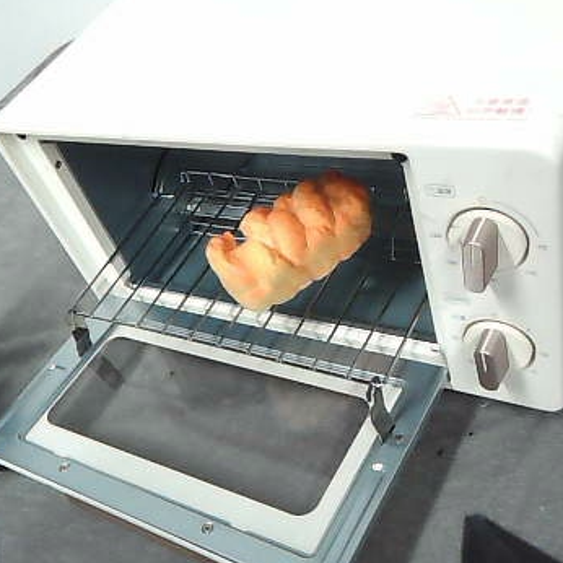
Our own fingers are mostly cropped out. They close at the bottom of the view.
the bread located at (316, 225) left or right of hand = Right.
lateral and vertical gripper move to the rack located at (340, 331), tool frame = 7.4 cm to the right; 7.9 cm down.
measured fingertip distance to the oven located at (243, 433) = 38.8 cm.
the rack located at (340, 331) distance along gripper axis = 34.7 cm.
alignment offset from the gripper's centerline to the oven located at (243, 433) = 1.2 cm to the right; 15.7 cm down.
